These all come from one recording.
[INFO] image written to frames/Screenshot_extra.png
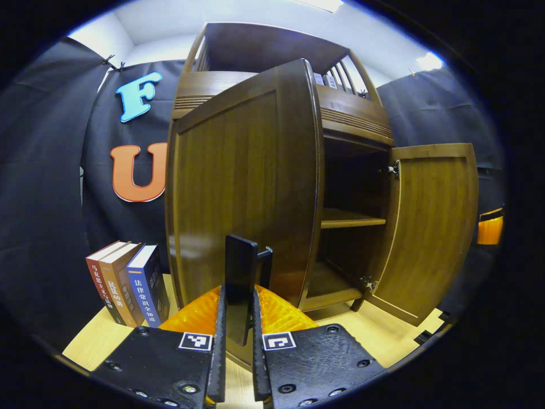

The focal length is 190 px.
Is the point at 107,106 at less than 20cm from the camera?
nope
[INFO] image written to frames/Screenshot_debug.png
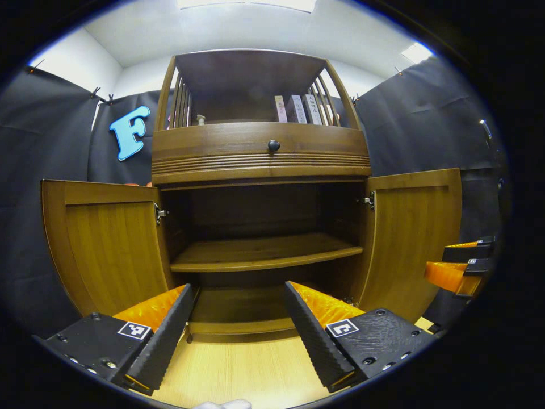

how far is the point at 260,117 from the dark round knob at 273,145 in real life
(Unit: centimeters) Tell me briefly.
It's about 47.4cm.
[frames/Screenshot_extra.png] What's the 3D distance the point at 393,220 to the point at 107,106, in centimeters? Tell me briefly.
Roughly 125.1cm in a straight line.
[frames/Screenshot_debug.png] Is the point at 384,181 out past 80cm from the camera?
nope
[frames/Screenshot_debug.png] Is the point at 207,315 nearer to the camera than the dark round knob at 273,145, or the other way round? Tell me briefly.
The dark round knob at 273,145 sits closer.
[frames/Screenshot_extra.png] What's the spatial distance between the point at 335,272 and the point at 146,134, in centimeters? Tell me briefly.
Looks like 105.2cm.
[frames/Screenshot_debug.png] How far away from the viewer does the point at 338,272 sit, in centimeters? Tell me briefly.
It's about 59.5cm away.
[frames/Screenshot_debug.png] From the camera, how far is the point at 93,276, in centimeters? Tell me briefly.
It's about 12.7cm away.
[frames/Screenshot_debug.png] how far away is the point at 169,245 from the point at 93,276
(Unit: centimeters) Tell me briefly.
Somewhere around 26.4cm.
